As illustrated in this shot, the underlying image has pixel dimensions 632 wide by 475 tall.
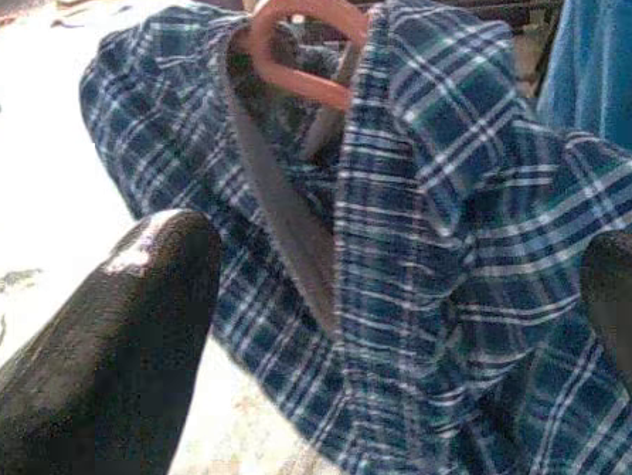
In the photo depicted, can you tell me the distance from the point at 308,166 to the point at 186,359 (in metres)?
0.130

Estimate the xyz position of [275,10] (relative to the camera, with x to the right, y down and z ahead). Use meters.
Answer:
(-0.013, -0.071, 0.176)

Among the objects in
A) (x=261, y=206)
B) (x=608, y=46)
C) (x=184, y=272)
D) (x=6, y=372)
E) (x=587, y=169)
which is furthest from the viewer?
(x=608, y=46)

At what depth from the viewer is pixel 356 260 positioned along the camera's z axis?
6.59 inches

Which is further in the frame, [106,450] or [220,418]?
[220,418]

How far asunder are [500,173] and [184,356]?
3.82 inches

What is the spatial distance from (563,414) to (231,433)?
736mm

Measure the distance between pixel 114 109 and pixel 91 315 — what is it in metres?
0.208

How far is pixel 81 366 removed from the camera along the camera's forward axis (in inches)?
2.51

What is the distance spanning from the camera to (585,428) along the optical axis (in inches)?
6.86

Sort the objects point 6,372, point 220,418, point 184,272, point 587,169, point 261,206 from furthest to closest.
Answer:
1. point 220,418
2. point 261,206
3. point 587,169
4. point 184,272
5. point 6,372

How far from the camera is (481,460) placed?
0.194 metres

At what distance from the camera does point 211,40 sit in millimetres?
209

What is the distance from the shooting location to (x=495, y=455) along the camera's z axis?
7.61 inches

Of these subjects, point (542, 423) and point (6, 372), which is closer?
point (6, 372)

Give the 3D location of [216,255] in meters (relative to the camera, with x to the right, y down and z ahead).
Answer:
(-0.017, 0.003, 0.103)

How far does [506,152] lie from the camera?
5.69 inches

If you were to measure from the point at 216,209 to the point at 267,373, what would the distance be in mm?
74

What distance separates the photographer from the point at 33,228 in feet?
4.182

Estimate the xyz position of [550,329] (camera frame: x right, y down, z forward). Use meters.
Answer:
(0.071, 0.028, 0.169)

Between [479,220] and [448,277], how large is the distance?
1.8 centimetres

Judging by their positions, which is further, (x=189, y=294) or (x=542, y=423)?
(x=542, y=423)

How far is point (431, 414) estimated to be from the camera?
0.180 meters
